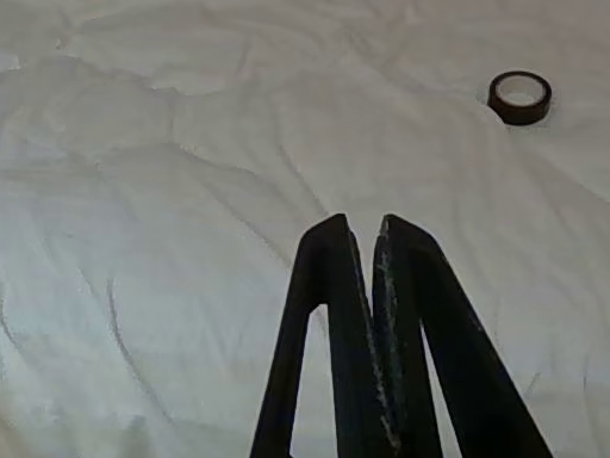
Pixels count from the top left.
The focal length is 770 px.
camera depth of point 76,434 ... 22.0in.
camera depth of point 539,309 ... 20.7in.
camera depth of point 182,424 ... 21.3in.
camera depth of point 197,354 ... 20.7in.
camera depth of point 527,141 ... 25.6in.
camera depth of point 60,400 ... 21.4in.
